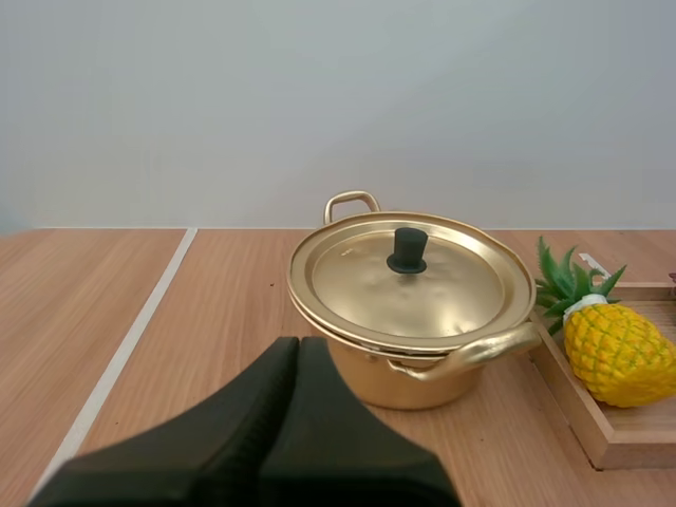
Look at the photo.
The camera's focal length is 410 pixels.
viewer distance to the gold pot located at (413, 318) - 24.6 centimetres
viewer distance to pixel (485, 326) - 23.8 centimetres
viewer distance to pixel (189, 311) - 35.9 centimetres
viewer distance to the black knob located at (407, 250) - 27.4 centimetres
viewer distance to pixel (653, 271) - 43.3 centimetres
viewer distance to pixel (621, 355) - 24.2 centimetres
